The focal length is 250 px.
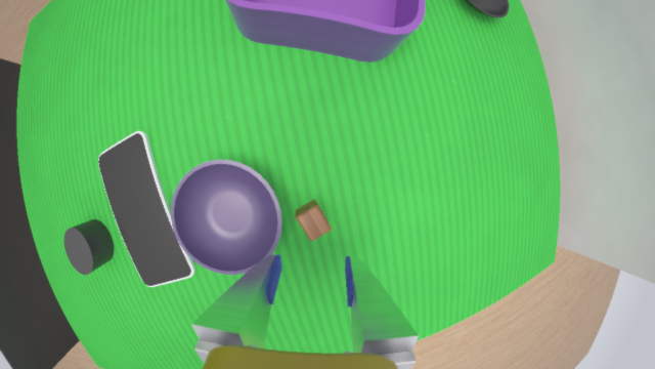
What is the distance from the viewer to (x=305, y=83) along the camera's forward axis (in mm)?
198

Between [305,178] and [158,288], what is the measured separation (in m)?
0.195

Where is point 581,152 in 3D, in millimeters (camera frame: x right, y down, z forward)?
(421, -53, 249)

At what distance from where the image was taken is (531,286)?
1183mm

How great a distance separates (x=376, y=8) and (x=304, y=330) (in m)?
0.331

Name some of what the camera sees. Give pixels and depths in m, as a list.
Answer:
- phone (143, 211): 0.182 m
- cylinder (88, 246): 0.149 m
- block (312, 220): 0.183 m
- bowl (225, 216): 0.198 m

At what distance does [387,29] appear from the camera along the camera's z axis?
0.472ft

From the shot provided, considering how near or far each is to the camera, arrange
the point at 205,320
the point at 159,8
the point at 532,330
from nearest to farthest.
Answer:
the point at 205,320 < the point at 159,8 < the point at 532,330

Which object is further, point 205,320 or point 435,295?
point 435,295

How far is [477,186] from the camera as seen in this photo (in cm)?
23.1

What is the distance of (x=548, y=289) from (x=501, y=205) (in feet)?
6.430

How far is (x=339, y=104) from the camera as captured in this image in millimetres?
204

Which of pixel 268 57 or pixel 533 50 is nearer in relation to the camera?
pixel 268 57

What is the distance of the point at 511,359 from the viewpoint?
128.9 centimetres

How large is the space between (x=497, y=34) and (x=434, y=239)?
0.266 metres

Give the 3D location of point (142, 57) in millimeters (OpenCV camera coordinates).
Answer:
(-182, -125, 172)

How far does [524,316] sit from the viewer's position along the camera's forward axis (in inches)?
48.00

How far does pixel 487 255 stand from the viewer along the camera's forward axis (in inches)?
9.64
